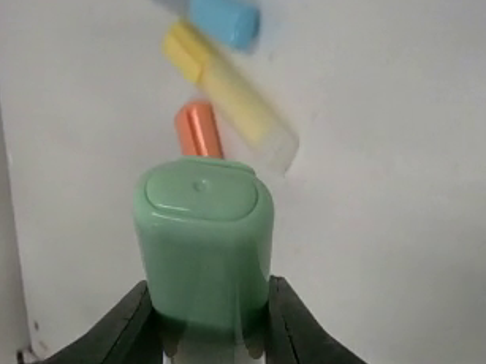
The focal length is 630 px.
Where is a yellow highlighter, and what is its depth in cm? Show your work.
Position in the image: (190, 51)
Edges: (217, 108), (248, 81)
Span in the image = sqrt((248 - 217)^2 + (108 - 81)^2) = 41 px
Real span: about 2.2 cm
Distance = focal length * real span / span in the image = 630 * 2.2 / 41 = 33.8 cm
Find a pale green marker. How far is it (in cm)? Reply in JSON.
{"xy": [200, 209], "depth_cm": 10.7}
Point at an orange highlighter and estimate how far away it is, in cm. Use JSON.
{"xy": [193, 122], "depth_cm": 37.0}
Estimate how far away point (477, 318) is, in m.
0.25
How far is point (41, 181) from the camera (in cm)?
62.6
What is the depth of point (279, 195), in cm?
33.9
